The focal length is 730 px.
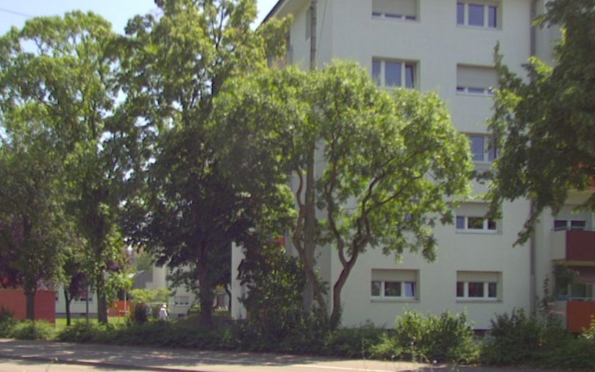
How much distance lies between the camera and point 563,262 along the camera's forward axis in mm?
30414

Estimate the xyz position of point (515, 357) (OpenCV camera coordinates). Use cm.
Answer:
(495, 384, 1731)

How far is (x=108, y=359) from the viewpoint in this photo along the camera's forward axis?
58.7 feet

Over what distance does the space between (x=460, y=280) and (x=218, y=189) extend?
423 inches

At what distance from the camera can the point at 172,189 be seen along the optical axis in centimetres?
2215

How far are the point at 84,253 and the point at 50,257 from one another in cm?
186

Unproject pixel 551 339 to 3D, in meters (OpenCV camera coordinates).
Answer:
(5.85, 3.51, 17.74)

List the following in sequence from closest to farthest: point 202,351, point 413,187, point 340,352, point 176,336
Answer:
point 340,352 → point 202,351 → point 176,336 → point 413,187

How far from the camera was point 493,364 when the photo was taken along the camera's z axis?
1734cm

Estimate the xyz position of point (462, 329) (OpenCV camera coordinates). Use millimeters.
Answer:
(4065, 3492, 18682)

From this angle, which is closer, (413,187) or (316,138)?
(316,138)

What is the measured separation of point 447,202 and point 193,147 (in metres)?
8.19

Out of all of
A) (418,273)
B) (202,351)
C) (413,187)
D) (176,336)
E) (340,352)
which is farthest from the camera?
(418,273)

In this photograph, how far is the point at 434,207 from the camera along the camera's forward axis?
2454 centimetres

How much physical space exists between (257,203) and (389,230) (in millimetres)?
4683

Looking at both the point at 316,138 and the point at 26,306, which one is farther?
the point at 26,306

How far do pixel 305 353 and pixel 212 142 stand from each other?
6835 millimetres

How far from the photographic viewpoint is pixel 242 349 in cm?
2134

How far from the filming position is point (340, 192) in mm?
23814

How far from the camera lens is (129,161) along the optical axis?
23.5 m

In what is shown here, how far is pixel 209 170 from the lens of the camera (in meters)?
23.4

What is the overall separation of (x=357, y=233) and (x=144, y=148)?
7822mm

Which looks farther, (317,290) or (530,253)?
(530,253)
